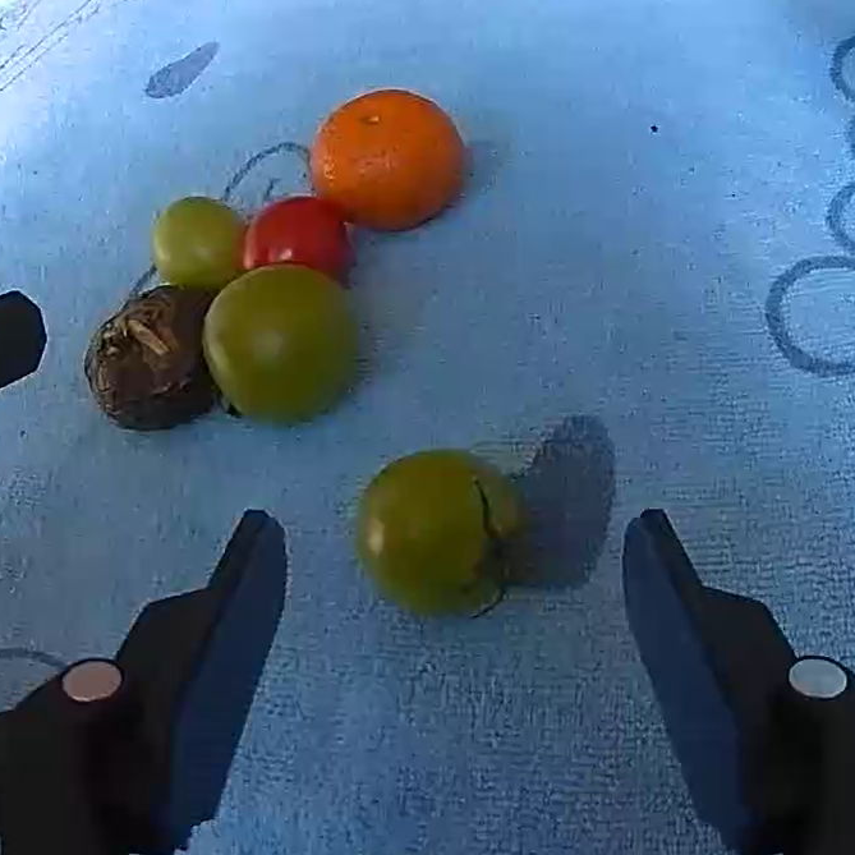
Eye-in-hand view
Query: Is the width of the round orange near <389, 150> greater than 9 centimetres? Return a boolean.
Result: false
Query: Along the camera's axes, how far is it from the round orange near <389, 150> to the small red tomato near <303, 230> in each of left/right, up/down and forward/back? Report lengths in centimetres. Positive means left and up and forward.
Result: 2.1, -2.0, -0.2
